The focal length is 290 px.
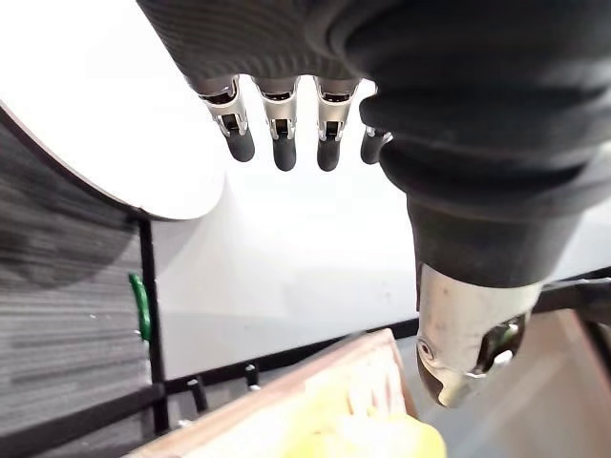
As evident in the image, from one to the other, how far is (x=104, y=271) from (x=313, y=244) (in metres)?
0.53

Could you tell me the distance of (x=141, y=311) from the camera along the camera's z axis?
2.522 feet

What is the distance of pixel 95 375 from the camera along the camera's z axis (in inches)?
24.73

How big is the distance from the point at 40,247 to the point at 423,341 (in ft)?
2.55

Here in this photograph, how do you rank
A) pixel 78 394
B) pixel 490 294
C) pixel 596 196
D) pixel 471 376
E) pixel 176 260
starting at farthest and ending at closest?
pixel 176 260 → pixel 78 394 → pixel 471 376 → pixel 490 294 → pixel 596 196

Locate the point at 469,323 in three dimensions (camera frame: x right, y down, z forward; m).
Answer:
(0.051, 0.029, 0.095)

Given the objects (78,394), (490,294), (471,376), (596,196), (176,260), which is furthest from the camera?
(176,260)

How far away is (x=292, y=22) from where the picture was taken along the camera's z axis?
61mm

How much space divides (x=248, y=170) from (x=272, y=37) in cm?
84.8

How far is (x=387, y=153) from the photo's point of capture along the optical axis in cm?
7.2

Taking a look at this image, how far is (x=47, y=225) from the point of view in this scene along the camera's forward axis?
0.62m

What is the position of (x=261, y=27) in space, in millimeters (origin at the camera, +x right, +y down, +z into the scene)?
(-12, -48, 66)

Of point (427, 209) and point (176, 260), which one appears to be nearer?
point (427, 209)

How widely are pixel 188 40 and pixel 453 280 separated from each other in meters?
0.10

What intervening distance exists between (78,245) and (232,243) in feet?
1.14

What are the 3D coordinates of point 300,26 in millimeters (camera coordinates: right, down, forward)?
(-3, -44, 60)

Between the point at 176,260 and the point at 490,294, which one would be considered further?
the point at 176,260

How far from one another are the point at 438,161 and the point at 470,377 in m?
0.09

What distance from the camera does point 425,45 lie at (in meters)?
0.05

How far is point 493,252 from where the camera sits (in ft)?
0.23

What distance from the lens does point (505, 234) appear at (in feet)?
0.21

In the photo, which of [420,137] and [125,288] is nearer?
[420,137]

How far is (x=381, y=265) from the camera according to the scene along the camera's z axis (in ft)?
2.23
